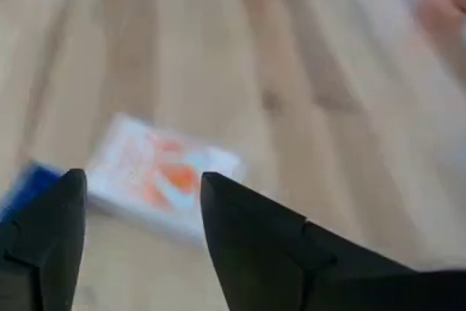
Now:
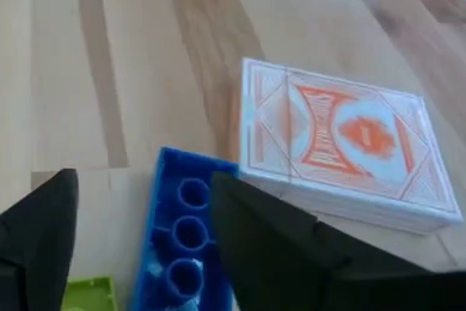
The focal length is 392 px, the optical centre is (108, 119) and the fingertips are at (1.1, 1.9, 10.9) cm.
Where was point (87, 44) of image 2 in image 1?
[32, 93]
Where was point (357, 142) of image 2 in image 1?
[168, 179]
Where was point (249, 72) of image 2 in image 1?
[118, 123]
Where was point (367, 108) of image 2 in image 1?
[189, 158]
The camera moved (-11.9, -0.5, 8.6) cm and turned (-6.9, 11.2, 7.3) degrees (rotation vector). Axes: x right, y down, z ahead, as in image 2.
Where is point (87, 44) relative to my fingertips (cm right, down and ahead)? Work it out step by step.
Match in image 1: (32, 93)
Lens distortion: small
Corrected for the turn = (32, 93) rotated by (6.9, -11.2, -7.3) degrees = (-60, 58)
Shift in x = -60 - 87 = -147 px
Pixels from centre = -60 - 108 = -168 px
Depth = (focal length × move right - pixels from centre × move ahead) / shift = (392 × (-11.9) - (-168) × 8.6) / (-147) = (-4664.8 - (-1444.8)) / (-147) = -3220 / (-147) = 21.9 cm
Right of the camera = (x - centre x) × depth / focal length = (87 - 108) × 21.9 / 392 = -1.2 cm
Down from the camera = (y - centre y) × depth / focal length = (44 - 119) × 21.9 / 392 = -4.2 cm
From the fingertips = (right, down, depth) - fingertips = (-1.2, -4.2, 21.9) - (1.1, 1.9, 10.9) = (-2.3, -6.1, 11.0) cm
Would closing now pinch that exact spot? no
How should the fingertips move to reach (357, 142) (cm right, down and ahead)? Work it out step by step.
Match in image 1: (168, 179)
Lens distortion: small
Corrected for the turn = (168, 179) rotated by (6.9, -11.2, -7.3) degrees = (95, 128)
Shift in x = 95 - 357 = -262 px
Pixels from centre = 95 - 108 = -13 px
Depth = (focal length × move right - pixels from centre × move ahead) / shift = (392 × (-11.9) - (-13) × 8.6) / (-262) = (-4664.8 - (-111.8)) / (-262) = -4553 / (-262) = 17.4 cm
Right of the camera = (x - centre x) × depth / focal length = (357 - 108) × 17.4 / 392 = 11.1 cm
Down from the camera = (y - centre y) × depth / focal length = (142 - 119) × 17.4 / 392 = 1.0 cm
From the fingertips = (right, down, depth) - fingertips = (11.1, 1.0, 17.4) - (1.1, 1.9, 10.9) = (10.0, -0.9, 6.5) cm
Would closing now pinch that exact spot? no
